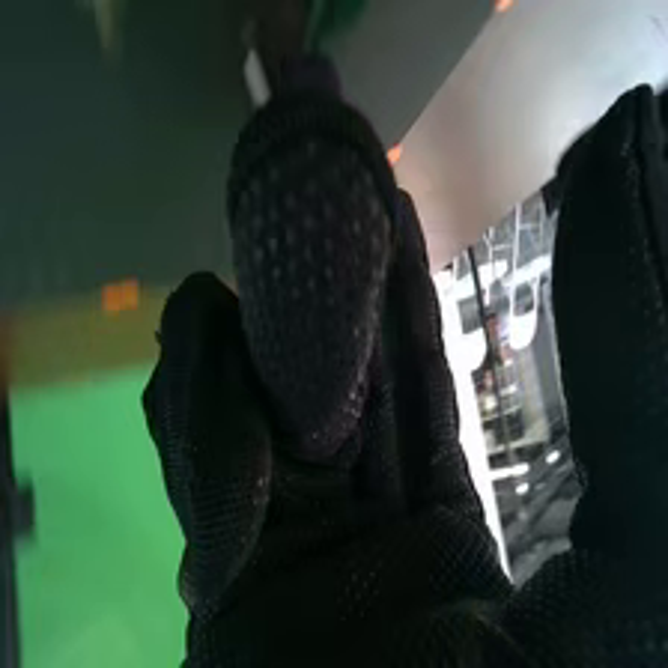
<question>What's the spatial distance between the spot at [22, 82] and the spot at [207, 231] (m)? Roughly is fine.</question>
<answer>Roughly 0.10 meters.</answer>
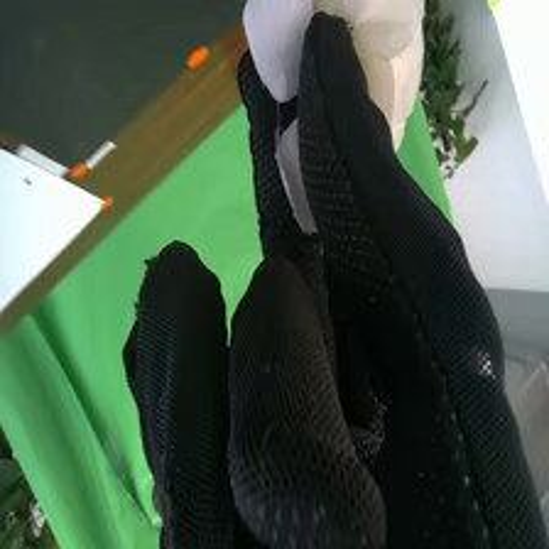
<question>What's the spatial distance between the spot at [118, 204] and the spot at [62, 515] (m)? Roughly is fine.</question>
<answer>Roughly 1.29 meters.</answer>
